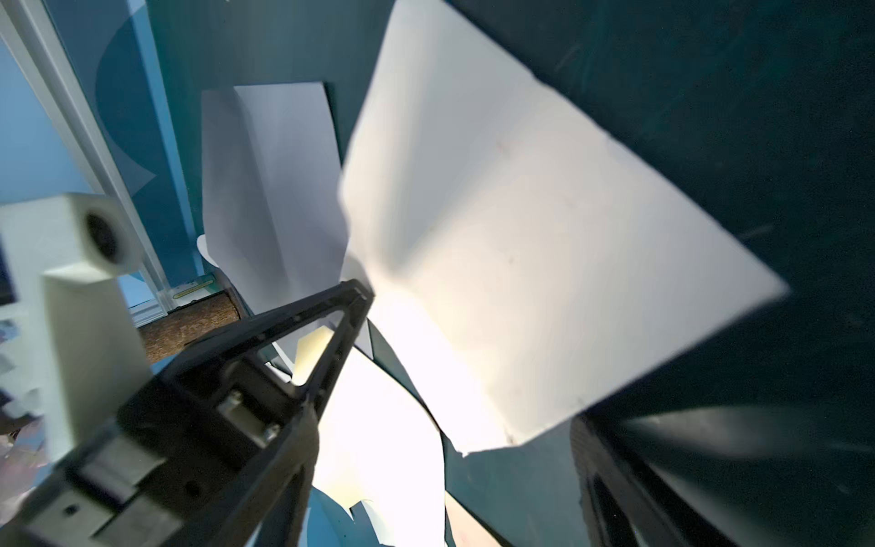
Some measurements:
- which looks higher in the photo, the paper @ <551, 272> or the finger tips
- The paper @ <551, 272>
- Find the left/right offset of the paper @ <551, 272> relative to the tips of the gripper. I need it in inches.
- 1.2 in right
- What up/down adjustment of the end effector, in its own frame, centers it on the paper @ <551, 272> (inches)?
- 1.8 in up
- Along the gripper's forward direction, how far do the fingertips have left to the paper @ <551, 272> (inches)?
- Approx. 0.5 in
